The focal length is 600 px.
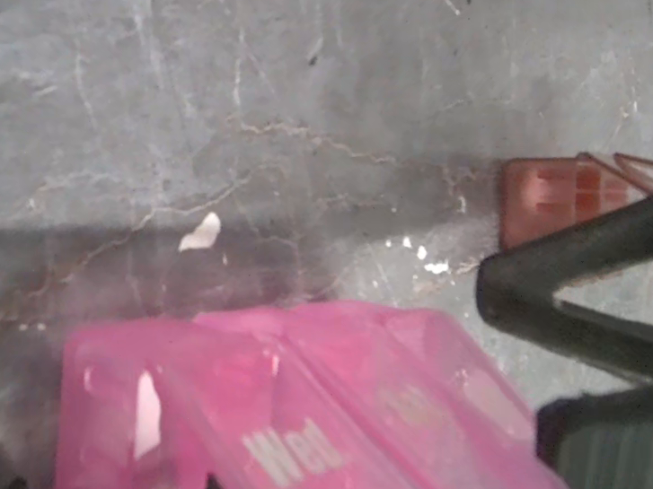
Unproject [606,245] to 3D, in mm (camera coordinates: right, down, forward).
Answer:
(53, -2, 150)

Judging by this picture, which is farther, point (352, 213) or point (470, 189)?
point (470, 189)

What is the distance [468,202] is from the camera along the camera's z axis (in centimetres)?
21.9

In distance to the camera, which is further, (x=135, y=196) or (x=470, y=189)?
(x=470, y=189)

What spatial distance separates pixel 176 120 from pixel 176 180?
0.01 metres

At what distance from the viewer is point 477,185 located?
22.3 cm

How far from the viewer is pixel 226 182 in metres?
0.13

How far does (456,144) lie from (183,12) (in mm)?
118

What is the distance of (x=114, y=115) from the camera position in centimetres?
10.0

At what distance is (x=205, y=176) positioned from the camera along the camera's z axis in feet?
0.40

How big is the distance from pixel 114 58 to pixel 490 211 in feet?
0.53

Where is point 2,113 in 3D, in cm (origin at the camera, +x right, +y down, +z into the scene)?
(-4.9, -1.8, 8.2)

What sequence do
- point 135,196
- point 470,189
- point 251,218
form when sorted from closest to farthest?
1. point 135,196
2. point 251,218
3. point 470,189

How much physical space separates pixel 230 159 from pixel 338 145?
3.9cm

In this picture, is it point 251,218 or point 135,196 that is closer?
point 135,196

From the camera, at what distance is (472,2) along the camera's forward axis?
20.9 cm

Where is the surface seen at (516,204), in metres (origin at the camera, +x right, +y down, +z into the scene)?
(0.059, -0.015, 0.235)

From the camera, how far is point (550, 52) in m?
0.26

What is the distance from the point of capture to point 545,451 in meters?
0.13

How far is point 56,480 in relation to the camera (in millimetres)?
99

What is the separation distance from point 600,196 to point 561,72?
0.222ft

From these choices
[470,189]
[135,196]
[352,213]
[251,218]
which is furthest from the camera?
[470,189]

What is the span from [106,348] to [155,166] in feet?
0.11
